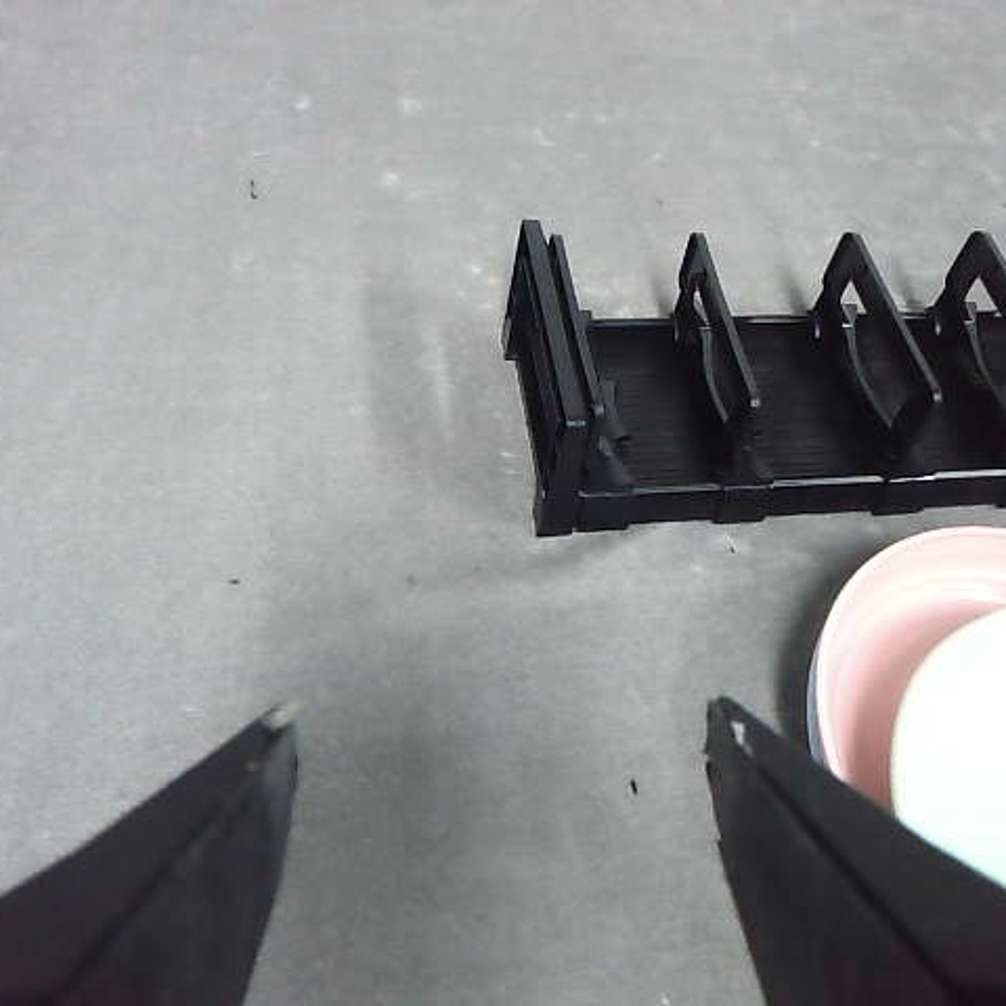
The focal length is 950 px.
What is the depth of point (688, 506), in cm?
42.6
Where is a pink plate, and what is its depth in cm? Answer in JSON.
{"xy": [887, 629], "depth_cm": 41.2}
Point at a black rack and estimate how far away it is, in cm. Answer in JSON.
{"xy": [824, 418], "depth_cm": 46.4}
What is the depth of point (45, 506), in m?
0.40
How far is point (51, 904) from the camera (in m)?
0.08
